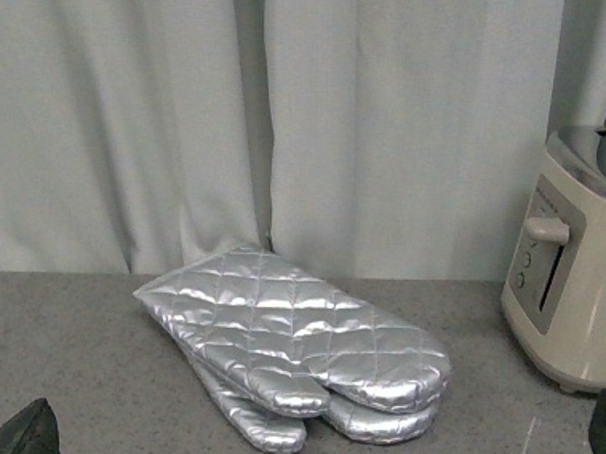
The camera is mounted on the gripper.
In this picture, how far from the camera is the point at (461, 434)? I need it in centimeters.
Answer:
Around 49.4 cm.
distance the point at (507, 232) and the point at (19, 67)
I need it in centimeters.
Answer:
approx 49.8 cm
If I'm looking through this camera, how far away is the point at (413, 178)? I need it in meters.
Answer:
0.651 m from the camera.
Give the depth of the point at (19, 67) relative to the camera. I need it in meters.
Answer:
Roughly 0.572 m.
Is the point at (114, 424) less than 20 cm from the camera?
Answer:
No.
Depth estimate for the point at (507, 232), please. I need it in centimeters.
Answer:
Close to 67.4 cm.
